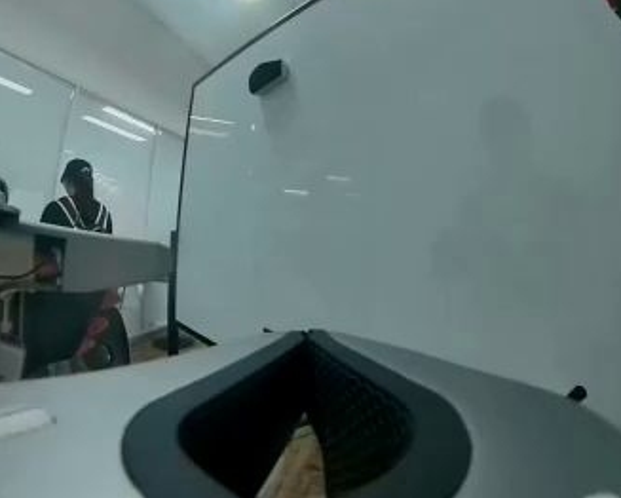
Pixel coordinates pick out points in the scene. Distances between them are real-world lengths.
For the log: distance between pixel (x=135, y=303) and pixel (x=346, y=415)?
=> 2.934 meters.
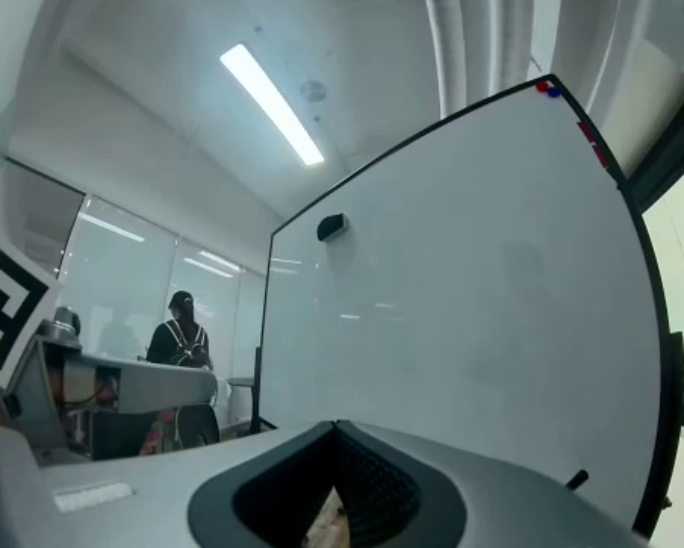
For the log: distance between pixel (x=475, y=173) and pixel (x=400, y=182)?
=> 0.201 meters.
